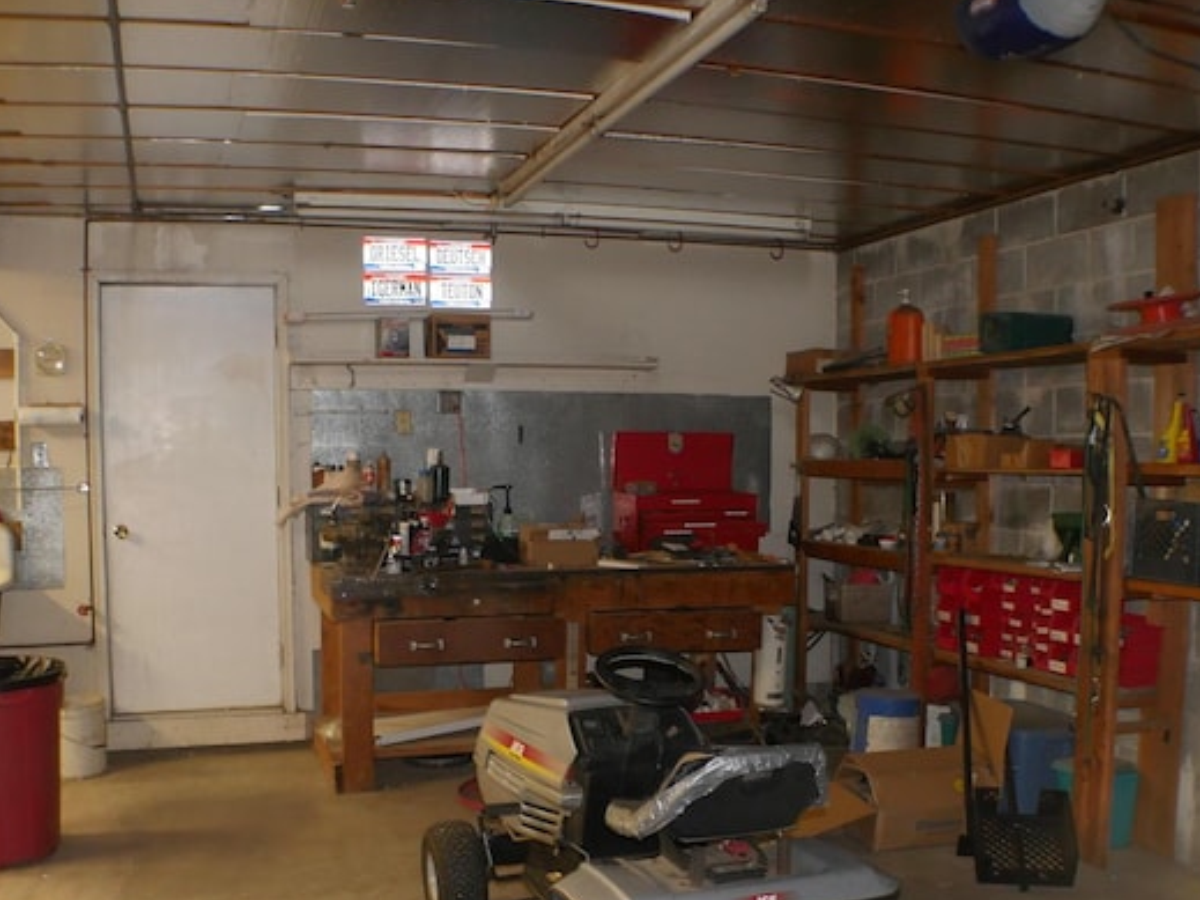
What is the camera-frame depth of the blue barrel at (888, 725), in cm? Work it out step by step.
Opposite edges: (853, 720), (923, 720)
Actual size parallel to the image plane ≈ 29.4 cm
Apparent size = 923 − 853 = 70 px
Focal length ≈ 1160 px
Depth = focal length × actual size ÷ apparent size = 1160 × 29.4 ÷ 70 = 487.2 cm
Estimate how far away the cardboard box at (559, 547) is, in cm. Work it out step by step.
Opposite edges: (518, 547), (600, 547)
Actual size parallel to the image plane ≈ 36.6 cm
Apparent size = 600 − 518 = 82 px
Depth = focal length × actual size ÷ apparent size = 1160 × 36.6 ÷ 82 = 517.8 cm
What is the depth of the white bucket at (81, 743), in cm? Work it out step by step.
Opposite edges: (82, 696), (84, 780)
Actual size parallel to the image plane ≈ 37.7 cm
Apparent size = √((84 − 82)² + (780 − 696)²) = 84 px
Depth = focal length × actual size ÷ apparent size = 1160 × 37.7 ÷ 84 = 520.6 cm
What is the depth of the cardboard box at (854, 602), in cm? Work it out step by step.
Opposite edges: (824, 599), (893, 599)
Actual size parallel to the image plane ≈ 34.5 cm
Apparent size = 893 − 824 = 69 px
Depth = focal length × actual size ÷ apparent size = 1160 × 34.5 ÷ 69 = 580.0 cm
